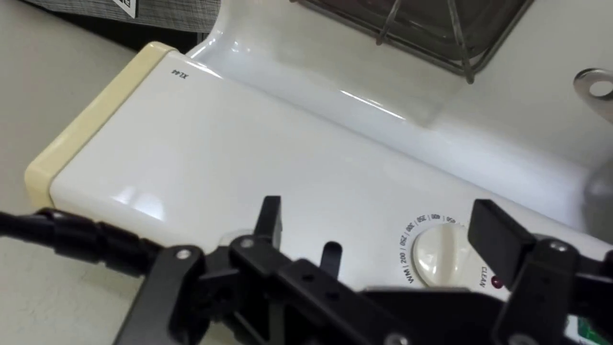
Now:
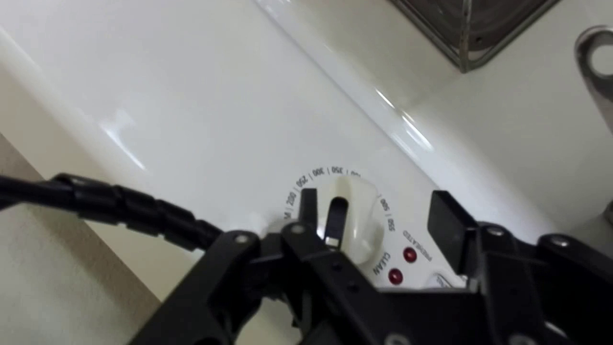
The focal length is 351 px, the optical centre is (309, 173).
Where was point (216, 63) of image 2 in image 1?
[302, 175]
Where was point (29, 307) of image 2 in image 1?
out of view
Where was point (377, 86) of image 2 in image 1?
[397, 110]
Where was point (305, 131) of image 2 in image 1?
[385, 198]
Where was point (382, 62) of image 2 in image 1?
[395, 90]
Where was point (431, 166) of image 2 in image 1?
[467, 159]
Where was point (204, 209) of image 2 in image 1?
hidden
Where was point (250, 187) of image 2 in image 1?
[372, 261]
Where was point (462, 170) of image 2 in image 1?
[493, 152]
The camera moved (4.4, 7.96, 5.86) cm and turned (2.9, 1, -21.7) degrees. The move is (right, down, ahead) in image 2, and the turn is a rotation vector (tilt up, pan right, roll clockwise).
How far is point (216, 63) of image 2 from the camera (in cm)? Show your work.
Match in image 1: (302, 175)
Lens distortion: small
Corrected for the turn = (302, 175) rotated by (-2.9, -1, 21.7) degrees = (292, 188)
Disparity in y = 188 - 63 = 125 px
Pixels from centre = 188 - 173 = 15 px
Depth = (focal length * move down - pixels from centre * move ahead) / disparity = (351 * 7.96 - 15 * 5.86) / 125 = (2793.96 - 87.9) / 125 = 2706.06 / 125 = 21.6 cm
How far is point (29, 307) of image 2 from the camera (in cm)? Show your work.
Match in image 1: out of view, so can't triangulate
Estimated depth ≈ 28.4 cm
